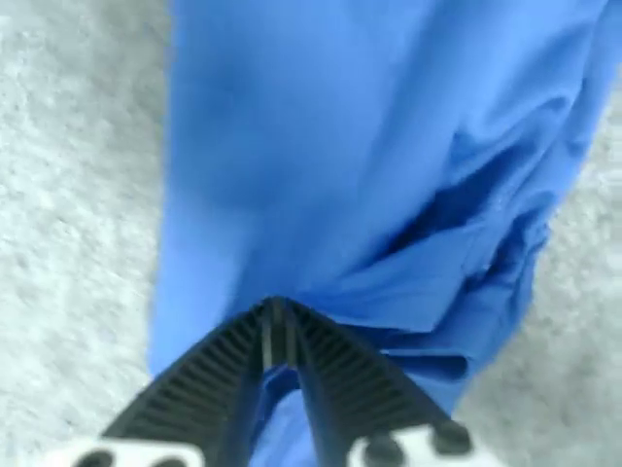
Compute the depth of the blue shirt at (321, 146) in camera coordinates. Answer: Around 15.4cm.
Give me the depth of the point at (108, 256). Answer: Around 17.9cm.
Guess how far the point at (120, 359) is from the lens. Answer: Its depth is about 19.4cm.
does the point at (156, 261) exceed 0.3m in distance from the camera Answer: no
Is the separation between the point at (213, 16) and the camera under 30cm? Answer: yes
